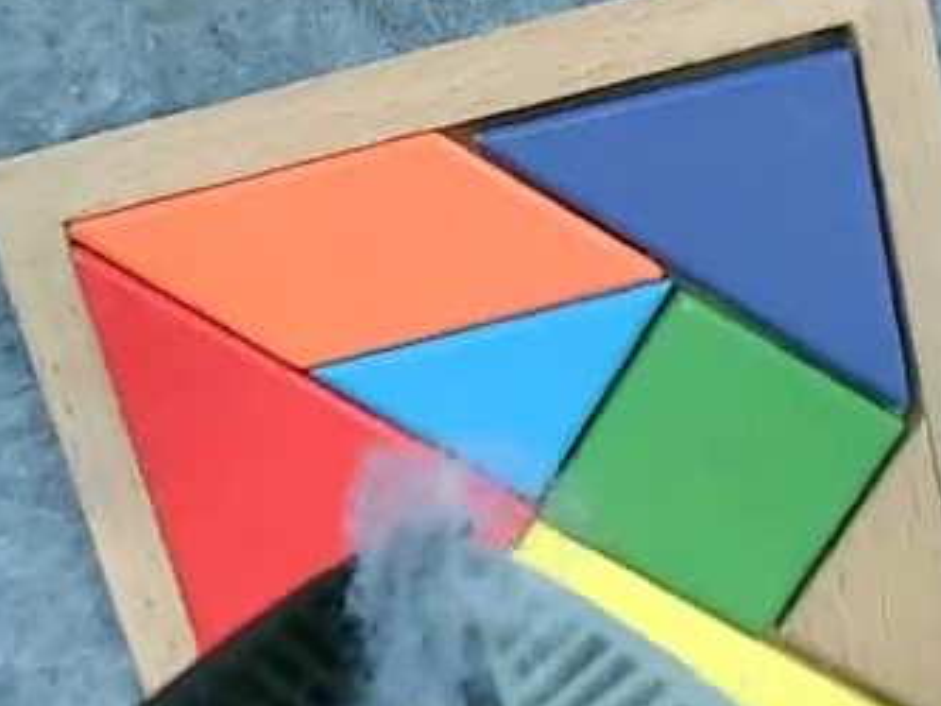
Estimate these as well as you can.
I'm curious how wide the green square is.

35 mm

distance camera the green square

165 mm

